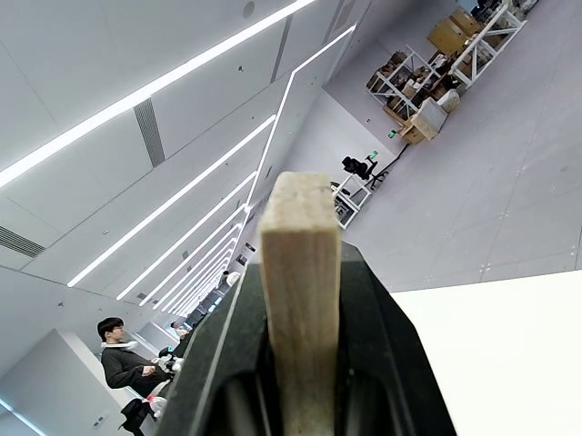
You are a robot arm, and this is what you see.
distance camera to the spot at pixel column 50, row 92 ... 1.57 meters.
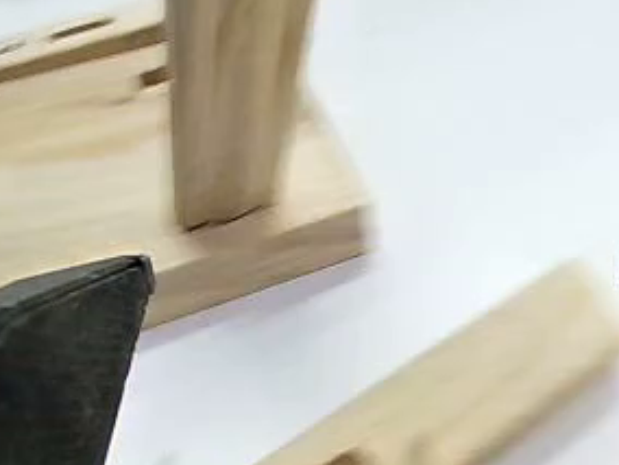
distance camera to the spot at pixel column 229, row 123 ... 0.21 meters.
